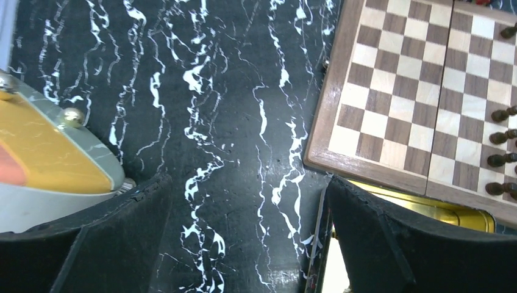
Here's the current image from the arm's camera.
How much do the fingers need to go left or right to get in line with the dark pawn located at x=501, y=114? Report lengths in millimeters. 306 millimeters right
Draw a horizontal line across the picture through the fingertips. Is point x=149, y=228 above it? no
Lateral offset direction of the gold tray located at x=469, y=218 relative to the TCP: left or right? right
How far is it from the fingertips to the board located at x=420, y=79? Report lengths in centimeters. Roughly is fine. 31 centimeters
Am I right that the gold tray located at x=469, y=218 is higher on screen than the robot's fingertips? no
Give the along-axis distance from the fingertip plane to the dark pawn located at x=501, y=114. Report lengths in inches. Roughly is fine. 6 inches
